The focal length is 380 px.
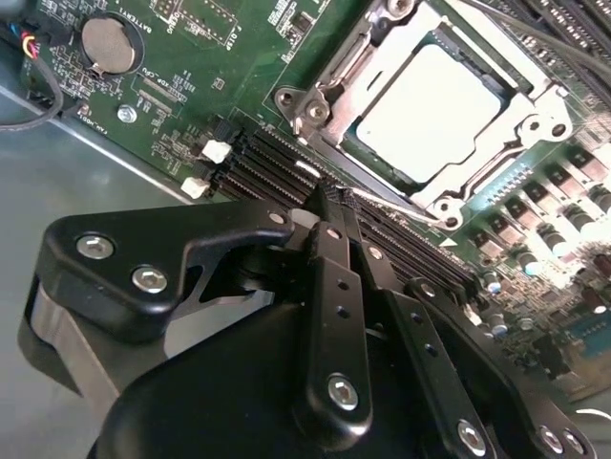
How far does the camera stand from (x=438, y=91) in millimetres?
138

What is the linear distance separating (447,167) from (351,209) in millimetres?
45

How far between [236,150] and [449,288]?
0.127 meters

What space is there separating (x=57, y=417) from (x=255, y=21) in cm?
24.8

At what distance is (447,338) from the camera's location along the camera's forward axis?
103 mm

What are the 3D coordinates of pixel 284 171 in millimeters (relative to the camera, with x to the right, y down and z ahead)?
(-8, -25, 169)

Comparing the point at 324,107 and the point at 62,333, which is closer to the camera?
the point at 62,333

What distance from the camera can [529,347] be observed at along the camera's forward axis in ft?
0.723

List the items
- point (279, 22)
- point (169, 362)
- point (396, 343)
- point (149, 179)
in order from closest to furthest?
1. point (169, 362)
2. point (396, 343)
3. point (279, 22)
4. point (149, 179)

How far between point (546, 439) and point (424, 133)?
0.107 meters

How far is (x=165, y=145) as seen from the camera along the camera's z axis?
6.65 inches

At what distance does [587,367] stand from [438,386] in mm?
185

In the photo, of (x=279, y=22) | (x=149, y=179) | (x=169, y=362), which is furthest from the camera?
(x=149, y=179)

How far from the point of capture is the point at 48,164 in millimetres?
144

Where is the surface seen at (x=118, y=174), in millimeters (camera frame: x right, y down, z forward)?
(-80, -23, 163)

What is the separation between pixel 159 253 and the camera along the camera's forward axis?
0.253 feet

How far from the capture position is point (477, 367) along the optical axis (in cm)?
9.5

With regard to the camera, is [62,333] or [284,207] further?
[284,207]

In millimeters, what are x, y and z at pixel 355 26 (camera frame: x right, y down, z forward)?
(18, -70, 132)

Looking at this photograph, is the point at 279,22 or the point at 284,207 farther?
the point at 284,207

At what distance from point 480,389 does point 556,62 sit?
0.119 metres

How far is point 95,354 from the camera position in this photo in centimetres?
6.4

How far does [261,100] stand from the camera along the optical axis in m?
0.154
